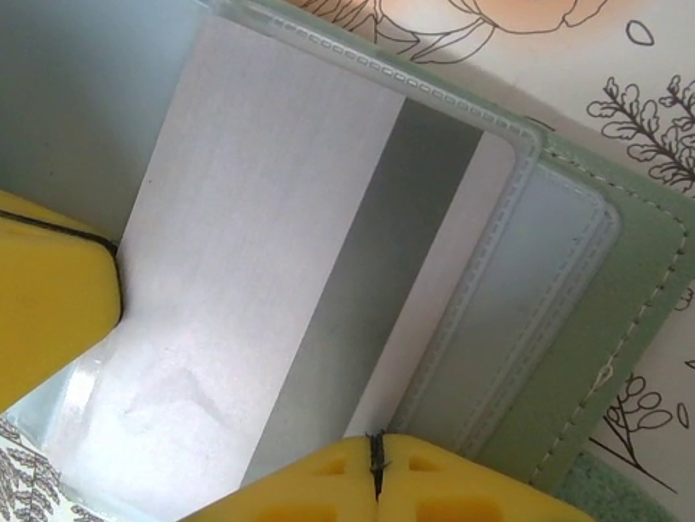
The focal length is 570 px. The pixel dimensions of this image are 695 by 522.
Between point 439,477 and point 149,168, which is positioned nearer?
point 439,477

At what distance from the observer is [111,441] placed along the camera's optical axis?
0.361ft

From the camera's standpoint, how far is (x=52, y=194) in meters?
0.111

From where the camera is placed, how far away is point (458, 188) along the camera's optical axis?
8.6 cm

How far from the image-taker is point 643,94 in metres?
0.082

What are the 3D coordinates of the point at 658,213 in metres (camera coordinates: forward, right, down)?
(0.081, 0.046, -0.007)

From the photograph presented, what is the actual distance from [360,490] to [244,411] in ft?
0.110

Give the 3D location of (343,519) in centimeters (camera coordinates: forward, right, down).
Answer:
(6.7, 0.0, 3.0)

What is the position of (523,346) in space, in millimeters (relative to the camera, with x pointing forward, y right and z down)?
(87, 28, 13)

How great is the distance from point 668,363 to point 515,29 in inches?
2.24

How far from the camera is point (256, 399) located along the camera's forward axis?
0.098 metres

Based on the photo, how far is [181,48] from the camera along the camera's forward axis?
0.100m

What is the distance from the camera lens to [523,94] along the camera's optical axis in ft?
0.287

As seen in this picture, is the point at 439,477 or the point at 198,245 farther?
the point at 198,245

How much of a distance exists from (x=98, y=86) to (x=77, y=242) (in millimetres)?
33

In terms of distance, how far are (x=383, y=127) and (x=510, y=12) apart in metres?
0.027

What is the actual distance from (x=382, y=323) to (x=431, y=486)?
0.027m

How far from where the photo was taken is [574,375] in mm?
86

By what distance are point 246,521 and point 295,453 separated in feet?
0.104

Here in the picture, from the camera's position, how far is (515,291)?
0.086 meters
